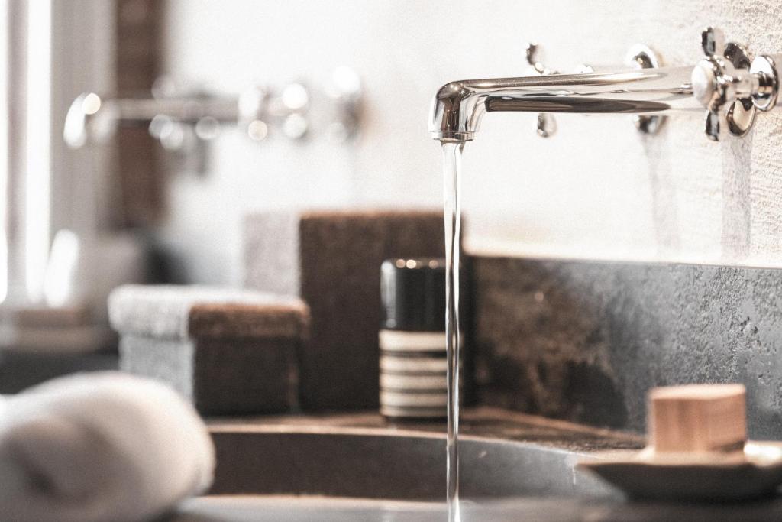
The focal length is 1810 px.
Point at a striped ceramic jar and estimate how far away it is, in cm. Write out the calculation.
Position in the image: (414, 338)
Endpoints: (412, 259), (414, 417)
Span in the image = √((414 - 412)² + (417 - 259)²) = 158 px
Real span ≈ 11.6 cm
Depth = focal length · real span / span in the image = 1810 · 11.6 / 158 = 132.9 cm
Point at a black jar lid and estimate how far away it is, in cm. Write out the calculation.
Position in the image: (413, 294)
Endpoints: (411, 259), (415, 331)
Span in the image = √((415 - 411)² + (331 - 259)²) = 72 px
Real span ≈ 5.3 cm
Depth = focal length · real span / span in the image = 1810 · 5.3 / 72 = 133.2 cm
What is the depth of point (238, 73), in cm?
182.2
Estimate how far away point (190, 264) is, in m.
1.961
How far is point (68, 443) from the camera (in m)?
0.910
